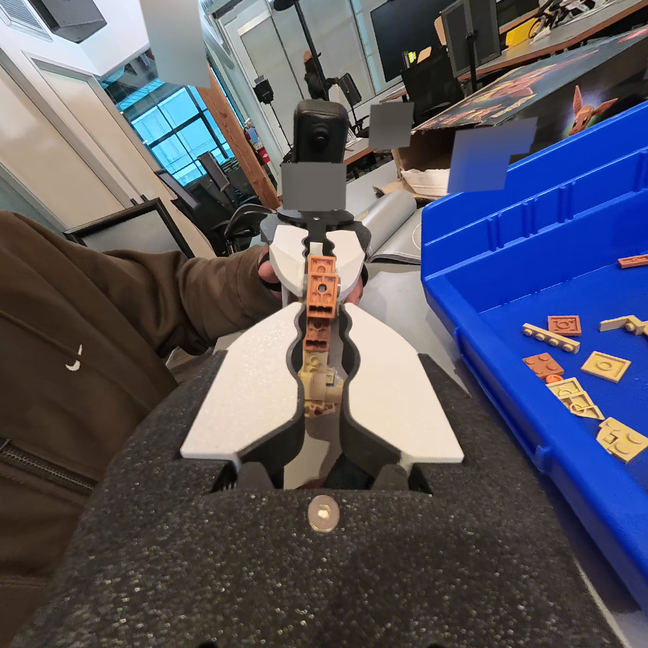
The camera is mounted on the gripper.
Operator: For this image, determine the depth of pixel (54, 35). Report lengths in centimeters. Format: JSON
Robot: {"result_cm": 265.2}
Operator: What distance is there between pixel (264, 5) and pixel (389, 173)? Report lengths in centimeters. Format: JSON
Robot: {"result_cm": 642.5}
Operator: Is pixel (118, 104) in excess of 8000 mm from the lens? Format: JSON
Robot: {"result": false}
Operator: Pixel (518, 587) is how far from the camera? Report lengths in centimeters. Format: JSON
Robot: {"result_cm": 4.2}
